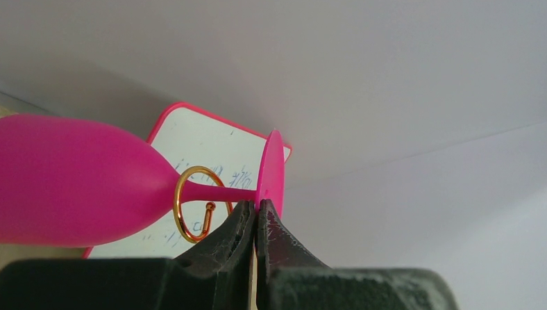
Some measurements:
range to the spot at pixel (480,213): 83.0 centimeters
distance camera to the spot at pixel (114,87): 42.2 centimeters
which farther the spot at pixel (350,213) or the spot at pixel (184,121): the spot at pixel (350,213)
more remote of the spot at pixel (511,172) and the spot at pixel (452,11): the spot at pixel (511,172)
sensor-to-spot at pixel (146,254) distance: 44.7 centimeters
